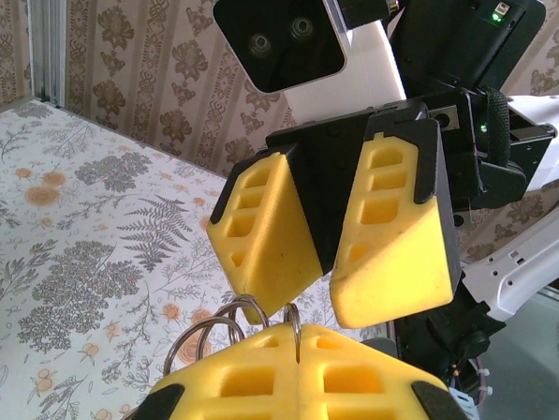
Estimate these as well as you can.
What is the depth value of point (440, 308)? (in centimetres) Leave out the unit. 45.0
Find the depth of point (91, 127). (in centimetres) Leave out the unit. 67.0
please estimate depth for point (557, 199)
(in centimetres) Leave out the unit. 68.0
